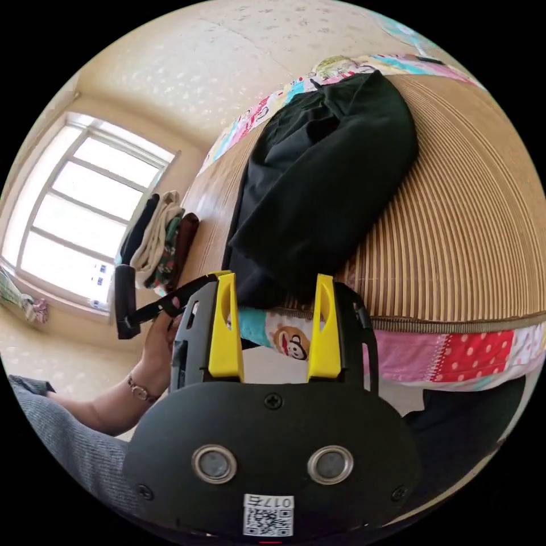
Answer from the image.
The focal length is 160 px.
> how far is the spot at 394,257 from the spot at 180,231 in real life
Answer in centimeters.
55.8 cm
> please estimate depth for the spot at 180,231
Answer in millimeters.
465 mm
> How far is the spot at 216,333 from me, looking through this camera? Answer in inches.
2.9 in
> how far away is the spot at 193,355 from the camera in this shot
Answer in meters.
0.064 m
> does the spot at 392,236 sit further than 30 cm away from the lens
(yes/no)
no
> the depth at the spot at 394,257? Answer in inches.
5.1 in
